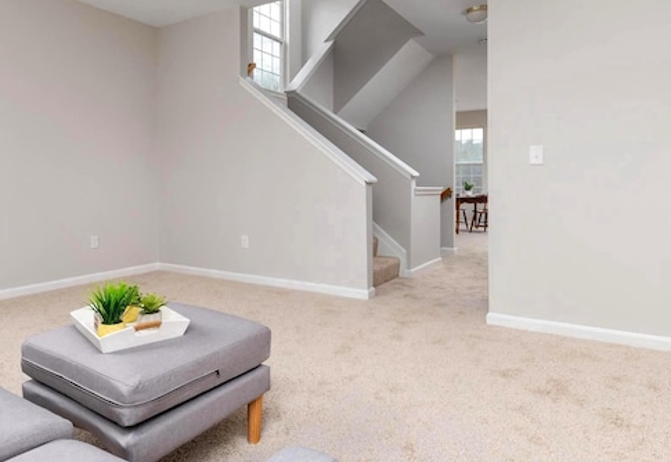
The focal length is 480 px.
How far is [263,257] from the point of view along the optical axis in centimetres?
423

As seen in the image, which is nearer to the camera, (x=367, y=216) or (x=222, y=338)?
(x=222, y=338)

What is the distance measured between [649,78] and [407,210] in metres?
2.39

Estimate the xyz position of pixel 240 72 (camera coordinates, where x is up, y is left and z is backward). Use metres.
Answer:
(1.43, 0.87, -4.23)

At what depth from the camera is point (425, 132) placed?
6443mm

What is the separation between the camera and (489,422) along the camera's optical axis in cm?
183

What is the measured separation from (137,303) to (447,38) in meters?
5.11

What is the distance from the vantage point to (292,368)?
89.6 inches

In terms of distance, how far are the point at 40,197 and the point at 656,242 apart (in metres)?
4.25

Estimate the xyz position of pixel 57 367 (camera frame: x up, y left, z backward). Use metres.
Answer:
(-0.39, 0.80, -1.32)

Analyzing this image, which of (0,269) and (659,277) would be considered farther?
(0,269)

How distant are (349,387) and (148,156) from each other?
3546 millimetres

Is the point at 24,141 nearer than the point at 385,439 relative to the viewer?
No

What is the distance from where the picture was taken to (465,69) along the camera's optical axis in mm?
7326

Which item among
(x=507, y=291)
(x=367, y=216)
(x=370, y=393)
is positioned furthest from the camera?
(x=367, y=216)

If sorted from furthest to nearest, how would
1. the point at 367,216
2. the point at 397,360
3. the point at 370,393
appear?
the point at 367,216 > the point at 397,360 > the point at 370,393

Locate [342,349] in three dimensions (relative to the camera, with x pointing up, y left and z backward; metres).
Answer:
(-0.63, -0.03, -2.59)

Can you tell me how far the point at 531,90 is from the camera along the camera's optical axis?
2.90 m

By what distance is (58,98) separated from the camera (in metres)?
3.82

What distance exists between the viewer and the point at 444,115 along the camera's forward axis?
6.29m

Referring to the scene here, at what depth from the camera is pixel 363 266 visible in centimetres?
377

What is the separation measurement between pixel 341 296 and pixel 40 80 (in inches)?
118

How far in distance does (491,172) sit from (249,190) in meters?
2.11
